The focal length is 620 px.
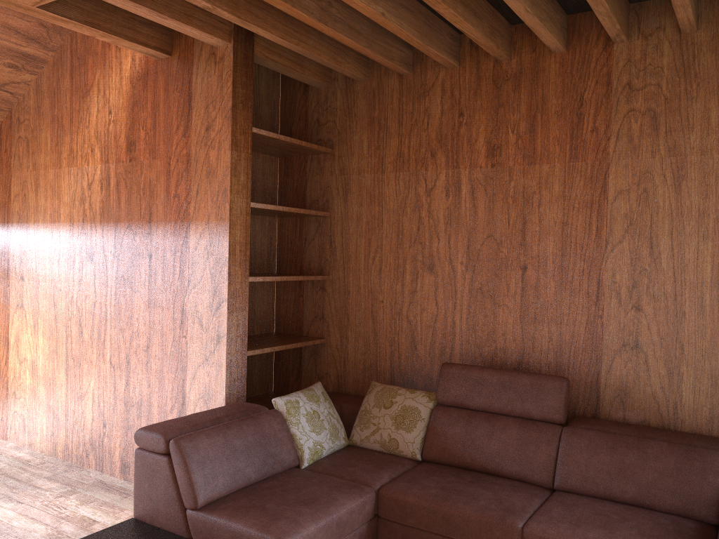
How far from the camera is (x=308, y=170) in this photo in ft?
12.5

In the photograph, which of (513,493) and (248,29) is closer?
(513,493)

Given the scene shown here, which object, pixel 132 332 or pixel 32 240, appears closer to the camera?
pixel 132 332

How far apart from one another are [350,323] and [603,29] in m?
2.02

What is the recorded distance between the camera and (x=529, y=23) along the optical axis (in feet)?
8.71

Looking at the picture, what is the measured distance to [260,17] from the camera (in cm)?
280

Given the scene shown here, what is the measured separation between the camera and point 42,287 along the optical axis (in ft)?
12.7

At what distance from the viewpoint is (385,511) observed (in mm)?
2617

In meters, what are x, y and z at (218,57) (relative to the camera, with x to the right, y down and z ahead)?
(-0.75, -1.06, 3.06)

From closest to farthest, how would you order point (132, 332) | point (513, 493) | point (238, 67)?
point (513, 493) < point (238, 67) < point (132, 332)

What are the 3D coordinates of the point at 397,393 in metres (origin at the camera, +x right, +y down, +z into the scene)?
(0.14, 0.61, 3.17)

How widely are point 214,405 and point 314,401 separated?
1.64 ft

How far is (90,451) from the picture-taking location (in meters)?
3.62

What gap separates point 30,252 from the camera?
394 centimetres

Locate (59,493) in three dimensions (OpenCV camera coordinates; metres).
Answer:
(-1.62, 1.15, 3.25)

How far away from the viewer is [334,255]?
3722mm

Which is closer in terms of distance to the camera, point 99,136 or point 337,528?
point 337,528

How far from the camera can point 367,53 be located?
10.2 ft

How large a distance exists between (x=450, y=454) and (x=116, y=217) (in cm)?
221

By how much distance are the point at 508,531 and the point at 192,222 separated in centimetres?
205

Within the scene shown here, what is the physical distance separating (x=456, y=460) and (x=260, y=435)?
0.91 m

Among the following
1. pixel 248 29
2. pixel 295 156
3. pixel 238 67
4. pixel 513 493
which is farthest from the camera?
pixel 295 156

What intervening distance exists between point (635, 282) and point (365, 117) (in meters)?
1.73
